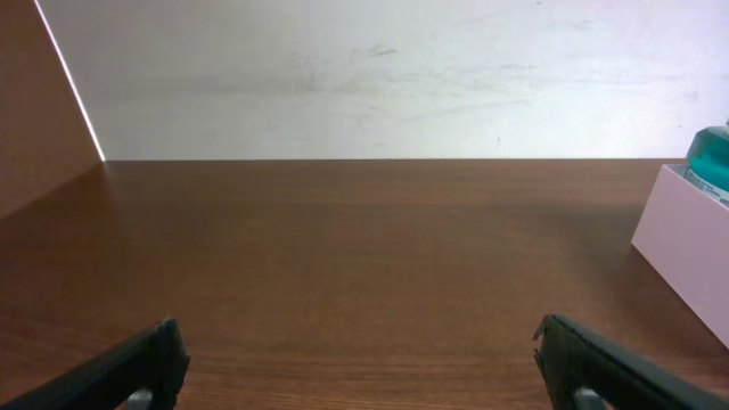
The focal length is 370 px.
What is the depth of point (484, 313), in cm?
31.8
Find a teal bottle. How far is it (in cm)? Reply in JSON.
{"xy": [707, 157], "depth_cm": 30.9}
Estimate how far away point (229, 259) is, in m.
0.405
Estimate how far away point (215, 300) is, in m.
0.350
